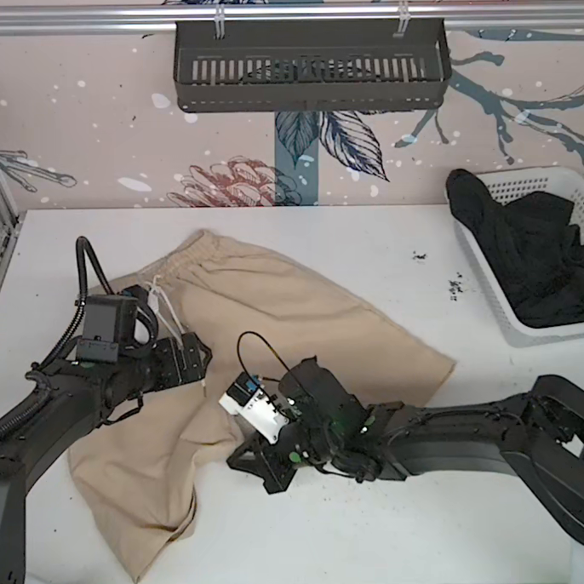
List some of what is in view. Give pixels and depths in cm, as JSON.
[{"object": "black shorts in basket", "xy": [533, 243], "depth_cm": 110.0}]
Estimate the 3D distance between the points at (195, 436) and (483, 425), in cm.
45.0
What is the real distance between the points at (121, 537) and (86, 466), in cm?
12.1
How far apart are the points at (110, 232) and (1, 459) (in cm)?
76.4
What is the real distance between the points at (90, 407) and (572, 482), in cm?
44.4
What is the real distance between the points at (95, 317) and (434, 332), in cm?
58.3
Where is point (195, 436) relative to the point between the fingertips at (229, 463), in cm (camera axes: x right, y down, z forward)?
-5.0, -3.3, 1.8
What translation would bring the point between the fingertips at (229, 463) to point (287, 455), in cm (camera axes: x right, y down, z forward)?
7.9, -3.6, -8.2
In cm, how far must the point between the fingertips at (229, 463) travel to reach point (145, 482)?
12.2
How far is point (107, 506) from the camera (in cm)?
83.6
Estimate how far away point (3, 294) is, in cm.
111.2
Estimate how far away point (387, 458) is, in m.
0.654
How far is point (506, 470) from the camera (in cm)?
50.5
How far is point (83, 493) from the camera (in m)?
0.858
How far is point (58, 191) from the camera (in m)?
1.225
